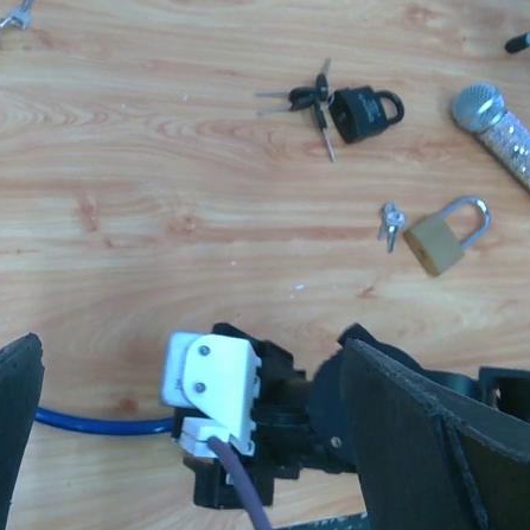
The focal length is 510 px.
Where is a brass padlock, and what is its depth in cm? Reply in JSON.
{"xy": [435, 246], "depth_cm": 53.2}
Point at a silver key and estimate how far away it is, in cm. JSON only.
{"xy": [394, 218], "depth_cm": 53.7}
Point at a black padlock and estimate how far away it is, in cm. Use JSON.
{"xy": [362, 119], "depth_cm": 53.0}
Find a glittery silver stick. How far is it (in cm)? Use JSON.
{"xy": [480, 113], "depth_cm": 56.5}
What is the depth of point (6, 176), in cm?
44.4
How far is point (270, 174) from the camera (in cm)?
51.6
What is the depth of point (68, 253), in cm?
44.3
